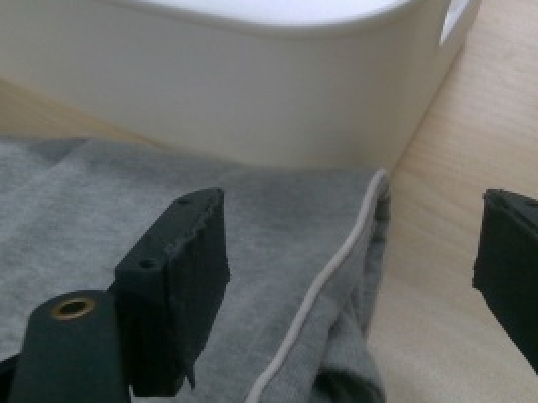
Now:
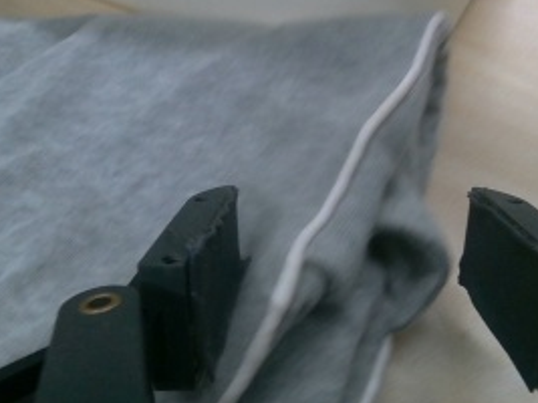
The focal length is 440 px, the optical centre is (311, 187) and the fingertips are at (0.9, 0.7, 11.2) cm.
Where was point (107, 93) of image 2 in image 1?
[93, 222]
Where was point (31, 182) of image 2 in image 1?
[18, 308]
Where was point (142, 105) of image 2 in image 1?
[124, 236]
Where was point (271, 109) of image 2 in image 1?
[241, 251]
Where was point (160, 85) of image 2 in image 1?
[142, 218]
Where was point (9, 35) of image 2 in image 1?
[2, 158]
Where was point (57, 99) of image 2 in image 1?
[46, 226]
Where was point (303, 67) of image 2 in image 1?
[267, 214]
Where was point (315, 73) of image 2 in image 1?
[277, 221]
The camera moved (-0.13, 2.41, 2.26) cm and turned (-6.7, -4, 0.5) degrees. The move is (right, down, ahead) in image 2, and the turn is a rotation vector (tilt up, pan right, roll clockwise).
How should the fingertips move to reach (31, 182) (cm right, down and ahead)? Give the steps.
Same point in image 1: (18, 308)
Lens distortion: small
Without the rotation = (18, 308) rotated by (6.7, 4, -0.5) degrees = (68, 253)
Parallax in y = 253 - 182 = 71 px
Pixels from centre = 253 - 187 = 66 px
Depth = (focal length · move down - pixels from centre · move ahead) / parallax = (440 · 2.41 - 66 · 2.26) / 71 = (1060.4 - 149.16) / 71 = 911.24 / 71 = 12.8 cm
Right of the camera = (x - centre x) · depth / focal length = (31 - 311) · 12.8 / 440 = -8.1 cm
Down from the camera = (y - centre y) · depth / focal length = (182 - 187) · 12.8 / 440 = -0.1 cm
Offset = (right, down, depth) - fingertips = (-8.1, -0.1, 12.8) - (0.9, 0.7, 11.2) = (-9.0, -0.8, 1.6) cm
Would closing now pinch that exact spot? no
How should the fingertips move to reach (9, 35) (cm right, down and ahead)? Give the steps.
Same point in image 1: (2, 158)
Lens distortion: small
Without the rotation = (2, 158) rotated by (6.7, 4, -0.5) degrees = (41, 111)
Parallax in y = 111 - 35 = 76 px
Pixels from centre = 111 - 187 = -76 px
Depth = (focal length · move down - pixels from centre · move ahead) / parallax = (440 · 2.41 - (-76) · 2.26) / 76 = (1060.4 - (-171.76)) / 76 = 1232.16 / 76 = 16.2 cm
Right of the camera ≈ -11.3 cm
Down from the camera ≈ -5.7 cm
Offset = (right, down, depth) - fingertips = (-11.3, -5.7, 16.2) - (0.9, 0.7, 11.2) = (-12.2, -6.4, 5.0) cm
Would closing now pinch that exact spot? no
